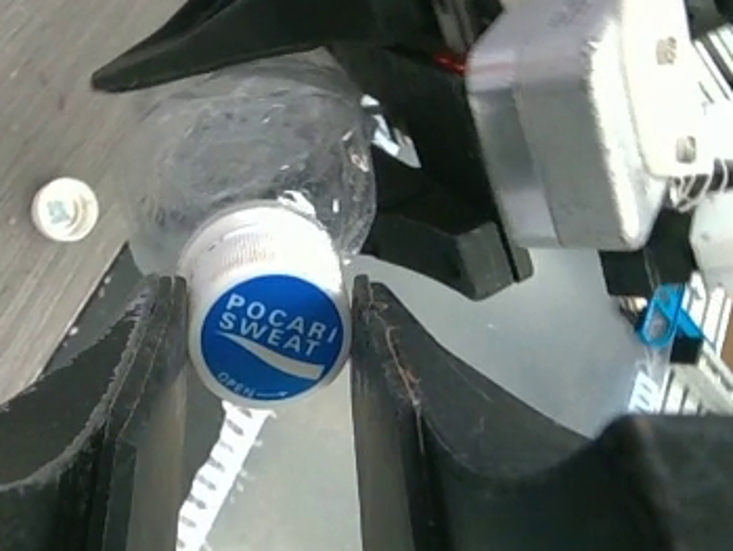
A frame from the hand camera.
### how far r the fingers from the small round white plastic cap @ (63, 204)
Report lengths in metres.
0.276 metres

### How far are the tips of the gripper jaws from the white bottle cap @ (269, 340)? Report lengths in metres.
0.014 metres

